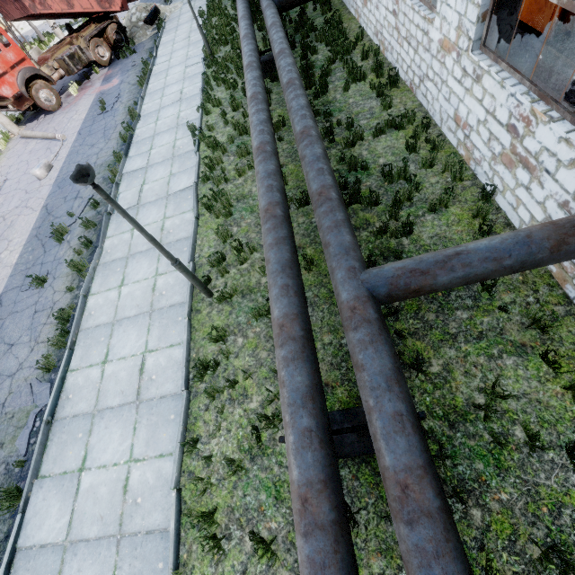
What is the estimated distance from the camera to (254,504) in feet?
13.8

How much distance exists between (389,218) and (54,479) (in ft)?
26.5

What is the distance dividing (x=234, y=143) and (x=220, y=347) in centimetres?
679

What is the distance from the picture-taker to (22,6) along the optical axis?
1375cm

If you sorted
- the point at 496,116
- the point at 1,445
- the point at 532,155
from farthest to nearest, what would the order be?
the point at 1,445
the point at 496,116
the point at 532,155

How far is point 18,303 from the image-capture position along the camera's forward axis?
8172mm

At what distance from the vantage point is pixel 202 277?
6316 mm

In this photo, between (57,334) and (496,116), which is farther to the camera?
(57,334)

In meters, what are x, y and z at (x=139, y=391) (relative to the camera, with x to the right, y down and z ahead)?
(-2.92, 2.05, 5.68)

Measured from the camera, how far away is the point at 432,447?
13.0 ft

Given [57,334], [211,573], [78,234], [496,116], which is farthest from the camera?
[78,234]

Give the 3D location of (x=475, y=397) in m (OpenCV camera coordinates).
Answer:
(2.70, 1.58, 4.12)

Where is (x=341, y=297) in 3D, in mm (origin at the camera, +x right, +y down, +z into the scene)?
(781, 148, 4129)

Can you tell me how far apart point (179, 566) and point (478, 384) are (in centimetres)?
491

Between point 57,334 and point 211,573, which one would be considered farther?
point 57,334

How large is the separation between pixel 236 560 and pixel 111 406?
3.56 metres

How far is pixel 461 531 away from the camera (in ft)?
11.5

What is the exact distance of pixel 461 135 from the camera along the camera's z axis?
6.18 meters

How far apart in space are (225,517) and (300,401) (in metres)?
2.39

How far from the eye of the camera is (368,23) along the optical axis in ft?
32.8

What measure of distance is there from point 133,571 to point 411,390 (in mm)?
4911

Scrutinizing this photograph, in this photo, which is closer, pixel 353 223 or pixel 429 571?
pixel 429 571

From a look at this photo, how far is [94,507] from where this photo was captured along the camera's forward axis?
15.8 ft
